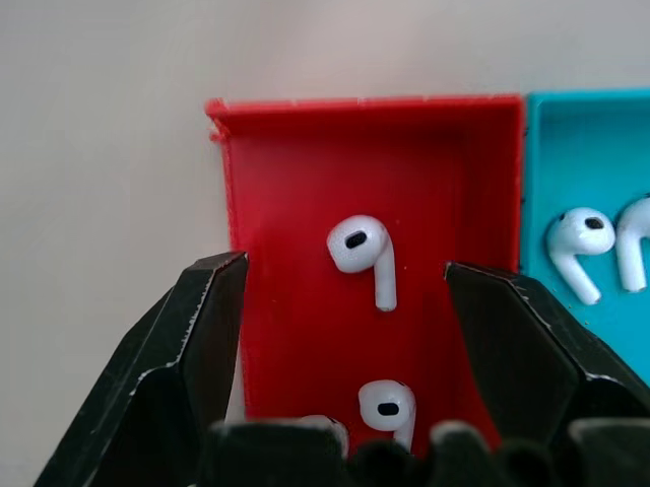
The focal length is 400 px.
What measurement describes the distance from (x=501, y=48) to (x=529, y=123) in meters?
0.032

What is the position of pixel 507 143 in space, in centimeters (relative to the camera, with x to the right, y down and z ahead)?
(4.3, -2.3, 9.1)

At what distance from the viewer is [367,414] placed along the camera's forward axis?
116 mm

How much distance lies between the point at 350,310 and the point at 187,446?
0.212 feet

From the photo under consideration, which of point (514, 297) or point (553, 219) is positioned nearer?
point (514, 297)

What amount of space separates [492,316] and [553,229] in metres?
0.048

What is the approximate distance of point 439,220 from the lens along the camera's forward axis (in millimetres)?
117

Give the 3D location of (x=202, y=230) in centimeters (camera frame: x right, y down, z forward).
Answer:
(-3.3, -0.4, 11.2)

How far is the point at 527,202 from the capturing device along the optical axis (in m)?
0.094

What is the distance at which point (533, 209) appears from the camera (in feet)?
0.313

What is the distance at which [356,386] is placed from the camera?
12.0 cm

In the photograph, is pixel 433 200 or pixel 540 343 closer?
pixel 540 343

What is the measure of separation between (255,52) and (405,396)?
10.5 cm

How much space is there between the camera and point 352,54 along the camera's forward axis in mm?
109

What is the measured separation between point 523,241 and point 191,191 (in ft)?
0.283

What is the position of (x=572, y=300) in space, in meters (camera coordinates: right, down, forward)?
(0.076, 0.017, 0.120)

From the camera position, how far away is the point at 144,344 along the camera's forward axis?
6.2cm

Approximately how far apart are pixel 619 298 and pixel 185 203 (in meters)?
0.131

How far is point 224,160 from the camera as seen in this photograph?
0.363 feet

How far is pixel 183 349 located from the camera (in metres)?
0.061

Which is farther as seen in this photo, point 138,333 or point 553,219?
point 553,219
